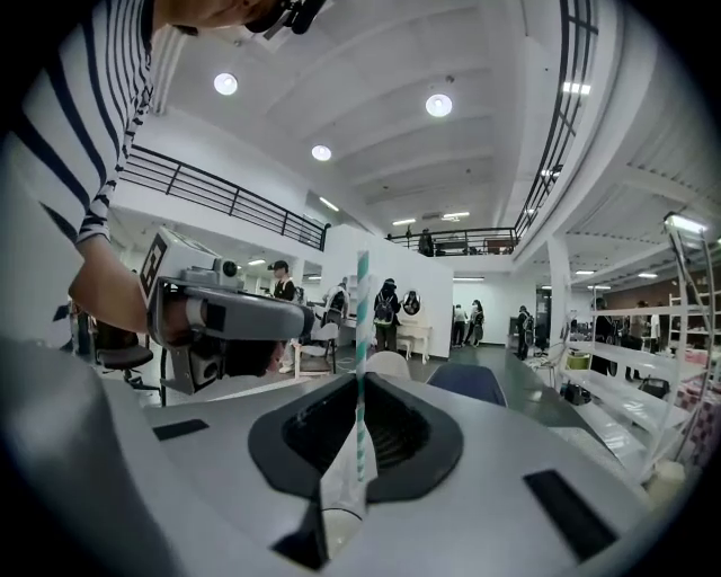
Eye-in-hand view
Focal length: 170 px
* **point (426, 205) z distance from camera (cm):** 688
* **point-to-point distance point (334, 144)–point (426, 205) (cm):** 460
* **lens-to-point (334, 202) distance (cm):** 585
